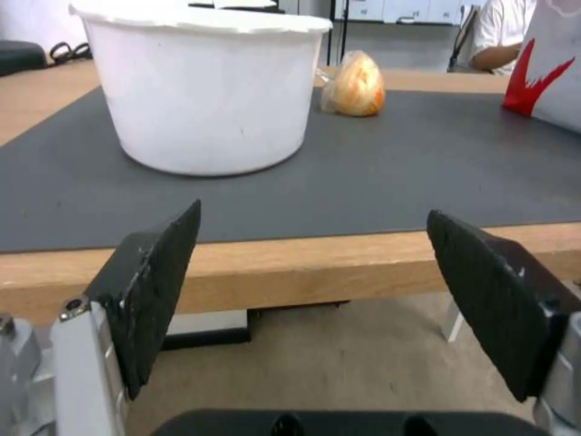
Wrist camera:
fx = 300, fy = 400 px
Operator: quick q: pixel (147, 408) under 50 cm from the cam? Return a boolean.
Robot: false
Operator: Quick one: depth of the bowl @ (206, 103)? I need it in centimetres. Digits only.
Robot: 22.6
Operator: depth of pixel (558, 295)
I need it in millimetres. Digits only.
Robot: 78
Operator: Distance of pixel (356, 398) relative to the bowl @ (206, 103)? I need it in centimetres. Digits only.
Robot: 100.1
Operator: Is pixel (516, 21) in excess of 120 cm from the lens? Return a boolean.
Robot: true
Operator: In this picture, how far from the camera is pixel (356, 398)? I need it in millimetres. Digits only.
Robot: 1019
